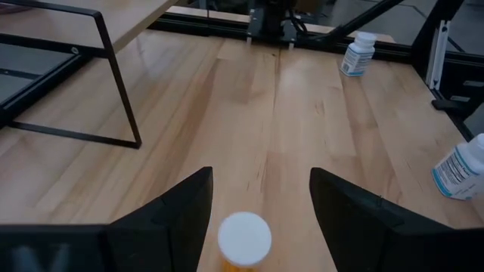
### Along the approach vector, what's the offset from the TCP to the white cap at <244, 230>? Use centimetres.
The approach-axis offset between the TCP and the white cap at <244, 230> is 7.0 centimetres.

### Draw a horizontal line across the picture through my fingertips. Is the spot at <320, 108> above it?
Yes.

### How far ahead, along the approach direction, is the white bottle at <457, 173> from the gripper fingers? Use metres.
For the fingertips to be even with the white bottle at <457, 173>, the arm must advance 0.180 metres.

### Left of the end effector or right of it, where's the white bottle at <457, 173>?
From the hand's current position, the white bottle at <457, 173> is to the right.

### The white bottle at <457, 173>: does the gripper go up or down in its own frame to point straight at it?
In the gripper frame, pointing straight at the white bottle at <457, 173> requires the gripper to move down.

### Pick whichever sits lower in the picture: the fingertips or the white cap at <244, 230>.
The white cap at <244, 230> is lower in the picture.

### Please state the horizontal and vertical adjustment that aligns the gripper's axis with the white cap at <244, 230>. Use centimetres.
The sideways and vertical offset from the gripper's axis to the white cap at <244, 230> is 1.0 centimetres left and 8.8 centimetres down.

